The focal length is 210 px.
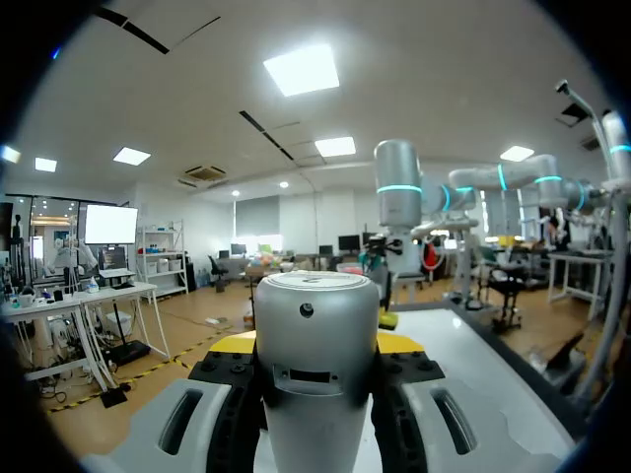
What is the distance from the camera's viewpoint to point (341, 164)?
391.8 centimetres

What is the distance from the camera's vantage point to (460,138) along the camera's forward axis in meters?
2.549

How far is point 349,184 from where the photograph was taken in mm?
5005

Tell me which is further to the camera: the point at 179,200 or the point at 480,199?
the point at 179,200

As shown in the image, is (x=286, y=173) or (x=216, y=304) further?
(x=286, y=173)

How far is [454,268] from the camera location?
4.238 meters

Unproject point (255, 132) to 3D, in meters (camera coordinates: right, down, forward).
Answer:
(-0.911, -1.575, 2.554)

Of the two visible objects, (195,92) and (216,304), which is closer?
(195,92)

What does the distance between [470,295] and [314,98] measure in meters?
2.911

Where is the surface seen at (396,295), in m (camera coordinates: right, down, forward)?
(1.026, 0.689, 2.619)

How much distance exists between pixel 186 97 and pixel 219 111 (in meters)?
0.493

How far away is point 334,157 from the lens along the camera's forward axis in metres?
3.728

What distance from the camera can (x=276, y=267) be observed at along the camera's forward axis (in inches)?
92.75

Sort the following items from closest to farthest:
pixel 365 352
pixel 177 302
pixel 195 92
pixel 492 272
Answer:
pixel 365 352 → pixel 195 92 → pixel 492 272 → pixel 177 302

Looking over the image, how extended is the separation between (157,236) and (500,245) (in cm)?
772.9

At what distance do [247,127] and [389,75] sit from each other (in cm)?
189.6

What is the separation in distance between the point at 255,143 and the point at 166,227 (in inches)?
116.70

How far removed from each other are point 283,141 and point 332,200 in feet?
7.474

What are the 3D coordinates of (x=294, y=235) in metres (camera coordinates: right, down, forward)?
(-0.641, -0.218, 5.123)

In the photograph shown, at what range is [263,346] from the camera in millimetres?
73

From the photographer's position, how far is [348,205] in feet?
16.048

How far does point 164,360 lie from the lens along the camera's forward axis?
1.332m

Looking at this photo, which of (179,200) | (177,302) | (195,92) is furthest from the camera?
(179,200)
